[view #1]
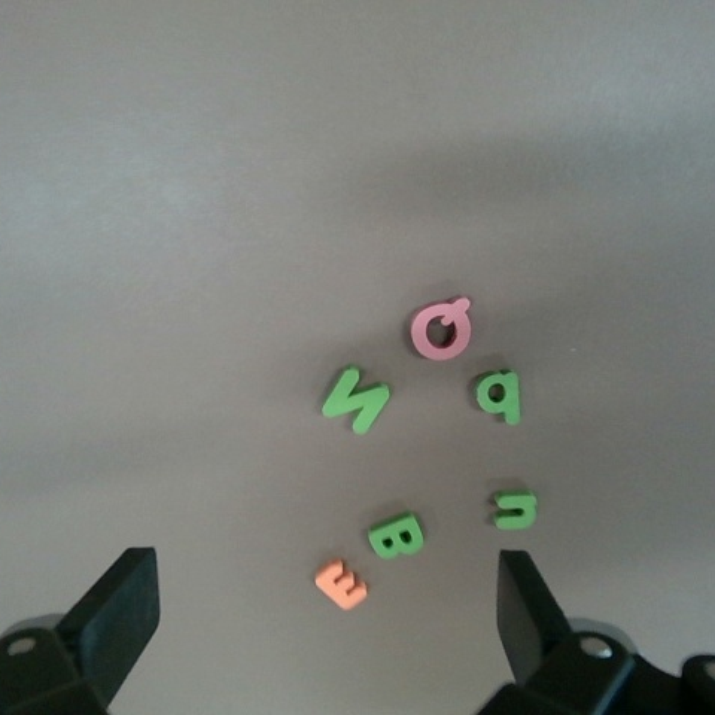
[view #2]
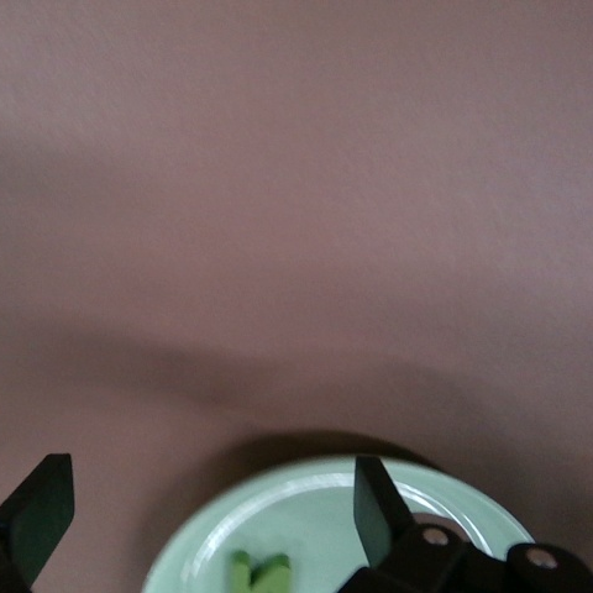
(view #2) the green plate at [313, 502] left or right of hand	Right.
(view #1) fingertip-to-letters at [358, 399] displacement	0 in right, 1 in up, 7 in forward.
